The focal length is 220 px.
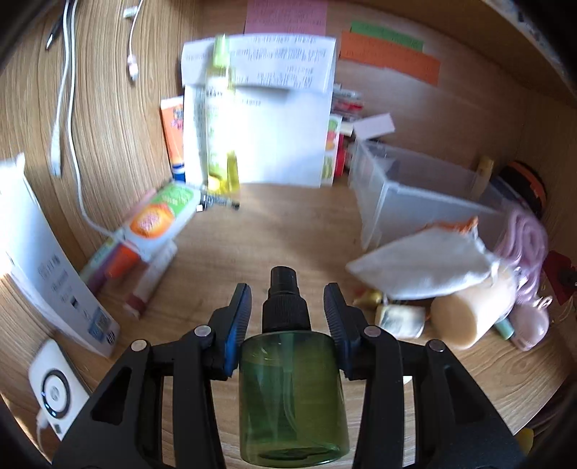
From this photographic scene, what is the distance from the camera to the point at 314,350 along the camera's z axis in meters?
0.074

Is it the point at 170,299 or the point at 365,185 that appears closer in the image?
the point at 170,299

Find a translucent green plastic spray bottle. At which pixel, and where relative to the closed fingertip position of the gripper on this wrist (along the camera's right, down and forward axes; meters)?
[294,397], offset (0.002, 0.017, -0.074)

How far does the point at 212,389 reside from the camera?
0.360ft

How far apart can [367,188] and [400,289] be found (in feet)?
0.441

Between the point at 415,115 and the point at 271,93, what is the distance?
0.301m

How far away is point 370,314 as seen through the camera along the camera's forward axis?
0.161 metres

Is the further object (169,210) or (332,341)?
(169,210)

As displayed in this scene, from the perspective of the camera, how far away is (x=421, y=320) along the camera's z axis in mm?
136

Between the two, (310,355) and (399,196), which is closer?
(310,355)

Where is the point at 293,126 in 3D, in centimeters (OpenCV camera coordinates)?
(0.7, -14.5, 27.8)

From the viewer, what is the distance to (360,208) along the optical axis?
0.266 m

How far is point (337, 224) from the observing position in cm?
25.9

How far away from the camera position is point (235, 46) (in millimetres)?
192

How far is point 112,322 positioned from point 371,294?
0.664 ft

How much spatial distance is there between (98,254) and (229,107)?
229 mm

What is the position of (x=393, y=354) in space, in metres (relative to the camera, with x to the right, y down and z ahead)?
(0.036, 0.042, 0.062)

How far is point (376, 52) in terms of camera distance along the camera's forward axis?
282mm
